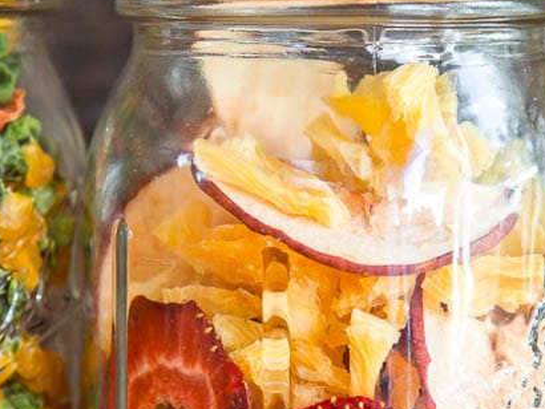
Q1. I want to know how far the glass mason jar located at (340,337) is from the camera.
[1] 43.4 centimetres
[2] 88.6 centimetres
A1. [1]

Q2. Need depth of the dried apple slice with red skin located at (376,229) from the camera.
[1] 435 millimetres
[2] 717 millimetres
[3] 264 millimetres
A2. [1]

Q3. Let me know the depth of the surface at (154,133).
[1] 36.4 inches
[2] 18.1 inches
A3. [2]

